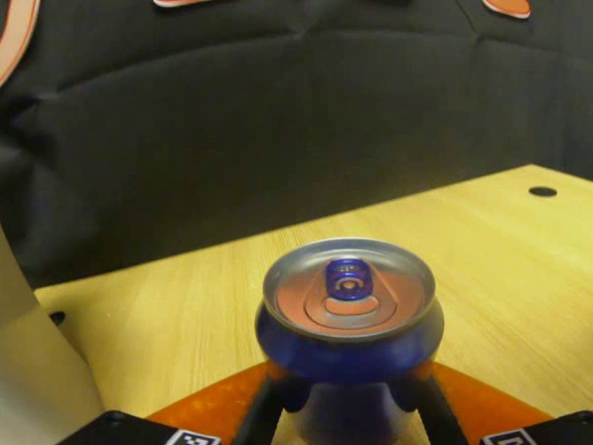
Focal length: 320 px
- lens-to-can at (350, 334) distance: 8.3 cm
